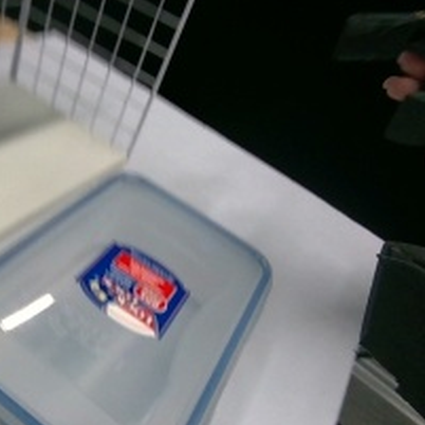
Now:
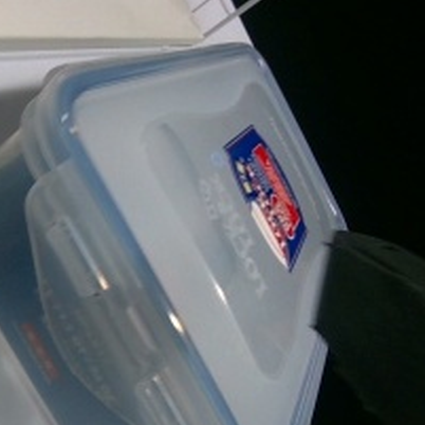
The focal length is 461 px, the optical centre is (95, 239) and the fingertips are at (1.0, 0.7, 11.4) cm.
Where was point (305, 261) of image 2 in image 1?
[186, 317]
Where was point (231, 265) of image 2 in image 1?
[86, 361]
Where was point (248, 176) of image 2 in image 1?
[104, 287]
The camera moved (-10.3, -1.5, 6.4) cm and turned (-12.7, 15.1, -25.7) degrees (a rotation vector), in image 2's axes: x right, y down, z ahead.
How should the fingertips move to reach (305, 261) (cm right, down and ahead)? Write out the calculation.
Match in image 1: (186, 317)
Lens distortion: small
Corrected for the turn = (186, 317) rotated by (12.7, -15.1, 25.7) degrees = (47, 221)
Shift in x = 47 − 305 = -258 px
Pixels from centre = 47 − 95 = -48 px
Depth = (focal length × move right − pixels from centre × move ahead) / shift = (461 × (-10.3) − (-48) × 6.4) / (-258) = (-4748.3 − (-307.2)) / (-258) = -4441.1 / (-258) = 17.2 cm
Right of the camera = (x − centre x) × depth / focal length = (305 − 95) × 17.2 / 461 = 7.8 cm
Down from the camera = (y − centre y) × depth / focal length = (261 − 239) × 17.2 / 461 = 0.8 cm
Offset = (right, down, depth) − fingertips = (7.8, 0.8, 17.2) − (1.0, 0.7, 11.4) = (6.8, 0.1, 5.8) cm
Between the fingers? no
